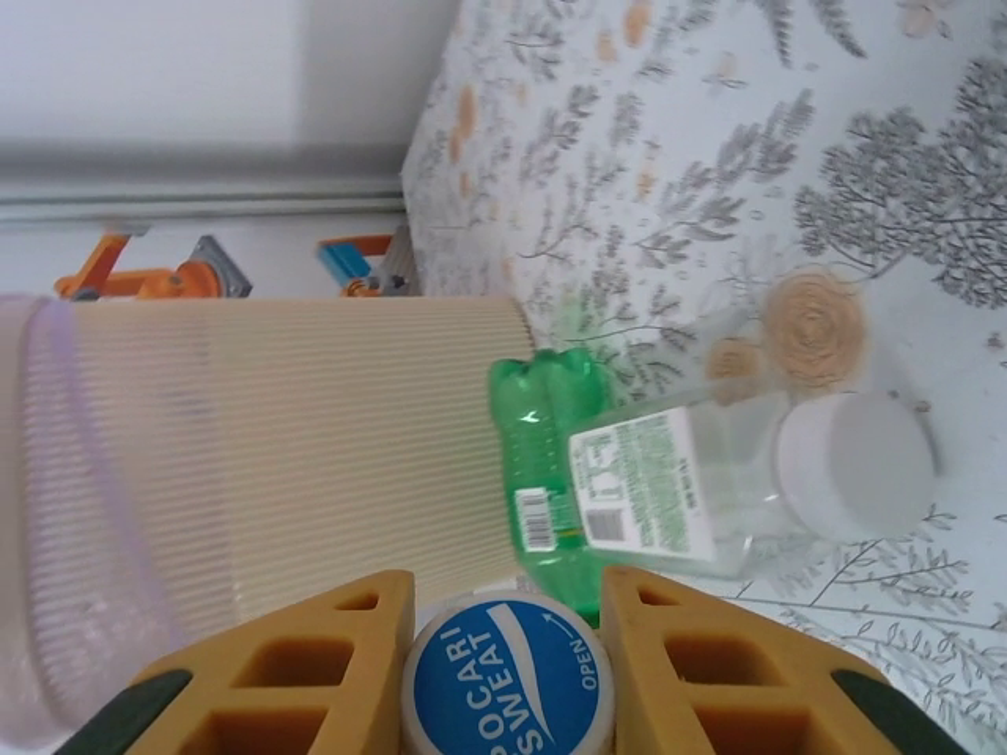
- If this photo were rotated 90 degrees clockwise, would the green bottle at (543, 397) end up above or below the white cap at (855, 460)? Format: JSON
- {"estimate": "above"}
- Which side should I shove the white cap at (855, 460) from, right or left, so it slides out of the frame across the closer side edge? Format: JSON
- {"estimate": "left"}
- Suppose the green bottle at (543, 397) and the white cap at (855, 460) traded spots. Would the green bottle at (543, 397) then be farther from the camera than the white cap at (855, 460)? Format: JSON
- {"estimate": "no"}
